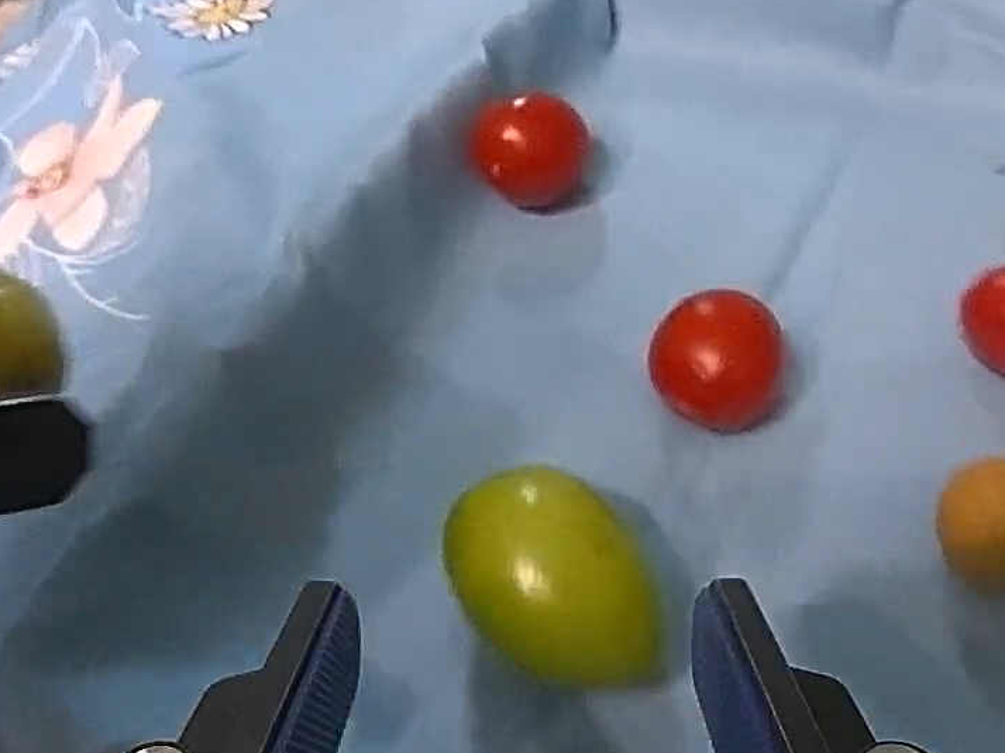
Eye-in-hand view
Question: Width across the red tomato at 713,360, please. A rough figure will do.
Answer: 1 inch

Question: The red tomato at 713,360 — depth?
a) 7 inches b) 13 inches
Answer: a

